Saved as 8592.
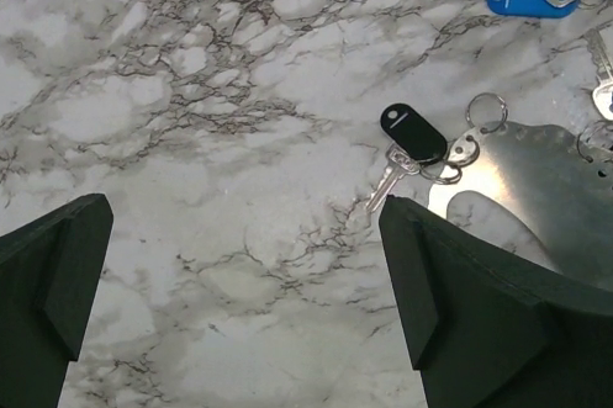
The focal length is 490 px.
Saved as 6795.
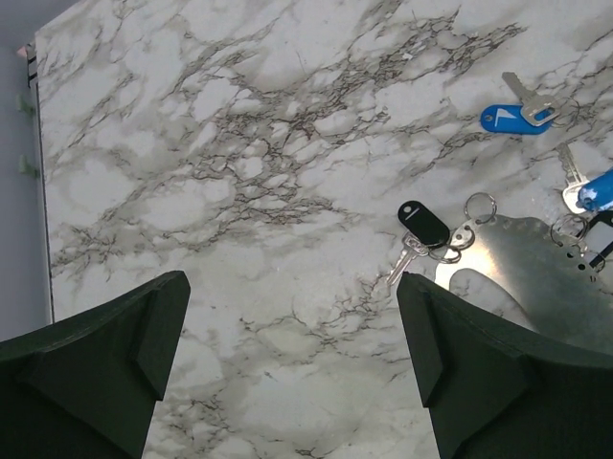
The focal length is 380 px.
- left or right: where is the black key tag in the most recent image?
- Right.
